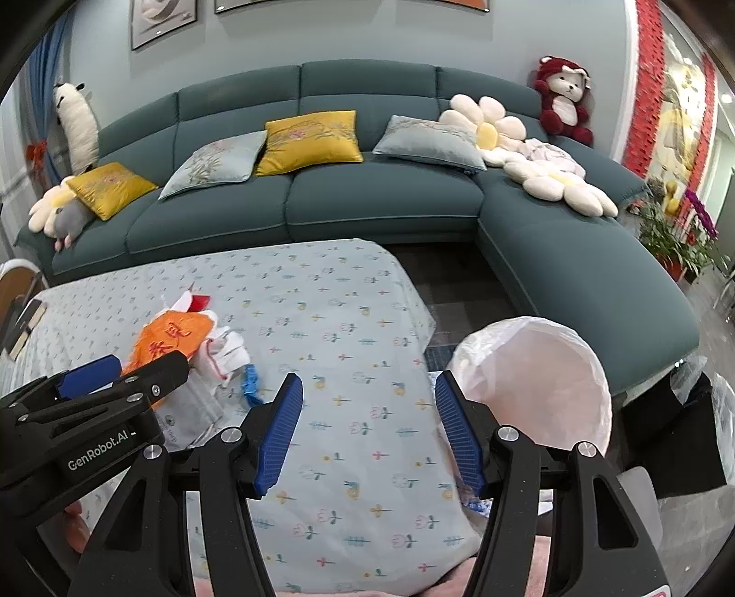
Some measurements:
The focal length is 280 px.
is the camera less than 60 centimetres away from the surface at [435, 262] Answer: no
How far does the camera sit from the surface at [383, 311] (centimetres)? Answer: Approximately 42 centimetres.
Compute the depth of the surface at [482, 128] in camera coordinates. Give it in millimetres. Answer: I'd estimate 1153 millimetres.
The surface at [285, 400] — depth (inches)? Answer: I'd estimate 4 inches.
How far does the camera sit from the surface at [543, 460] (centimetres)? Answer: Close to 7 centimetres.
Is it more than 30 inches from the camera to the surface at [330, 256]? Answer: no
